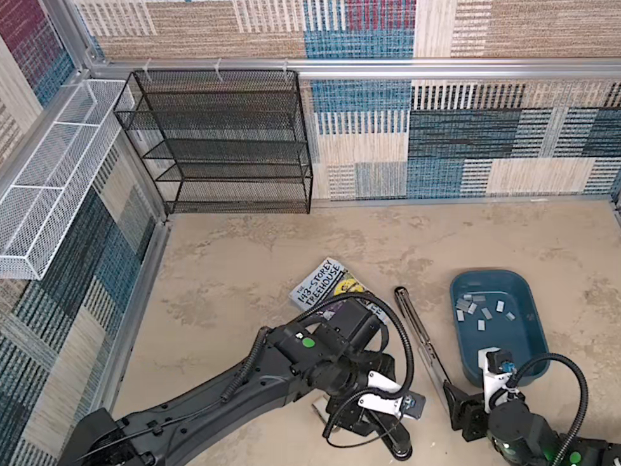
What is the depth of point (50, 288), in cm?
84.8
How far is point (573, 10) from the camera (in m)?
0.903
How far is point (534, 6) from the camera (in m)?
0.894
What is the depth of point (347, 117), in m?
1.087
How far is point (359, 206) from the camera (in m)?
1.256
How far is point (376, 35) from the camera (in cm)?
93.3
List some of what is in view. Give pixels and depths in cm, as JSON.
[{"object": "white wire mesh basket", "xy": [13, 245], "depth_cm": 70.4}, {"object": "black wire mesh shelf", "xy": [212, 137], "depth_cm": 112.3}, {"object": "staple strips in tray", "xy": [467, 305], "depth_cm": 102.7}]
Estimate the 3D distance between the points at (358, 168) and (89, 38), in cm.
61.0
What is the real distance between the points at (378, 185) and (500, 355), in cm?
64.0
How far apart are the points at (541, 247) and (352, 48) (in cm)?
61.6
